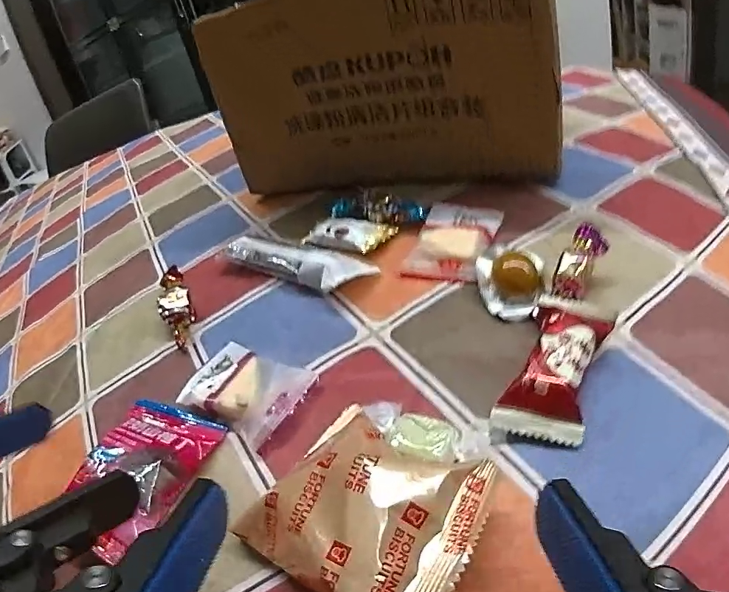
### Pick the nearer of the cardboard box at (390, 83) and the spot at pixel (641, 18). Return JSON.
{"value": "cardboard box at (390, 83)"}

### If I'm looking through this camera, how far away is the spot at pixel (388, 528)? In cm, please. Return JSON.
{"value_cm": 10.5}

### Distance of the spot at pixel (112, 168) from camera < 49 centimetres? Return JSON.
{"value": false}

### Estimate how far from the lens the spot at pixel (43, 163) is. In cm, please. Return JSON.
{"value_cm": 176.1}

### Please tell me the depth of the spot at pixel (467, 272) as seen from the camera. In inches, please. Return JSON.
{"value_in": 8.8}

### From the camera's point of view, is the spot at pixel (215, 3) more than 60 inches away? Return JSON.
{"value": true}

